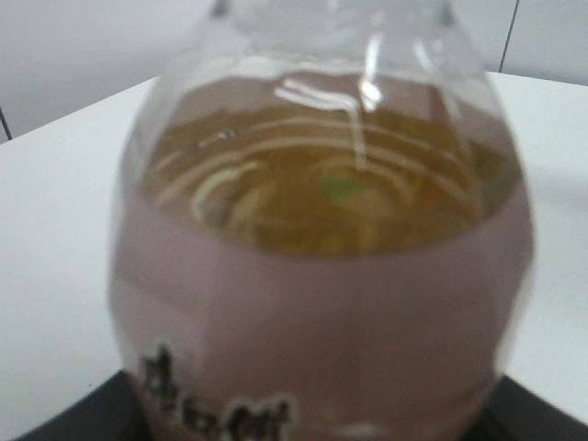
How far off is pixel 20,107 from whoever took this picture?
Roughly 44.8 cm.
how far between pixel 5,229 and pixel 537,123
Roughly 39.1 cm.
Which is nearer in depth, pixel 537,123 or pixel 5,229?
Pixel 5,229.
How much more remote from the camera is pixel 556,49 than pixel 61,236?
Roughly 19.4 cm.
Measure pixel 61,236 to pixel 556,49, straight line.
Roughly 46.5 cm.
Judging from the image, how far is pixel 20,107 from pixel 521,92?
Roughly 48.2 cm.
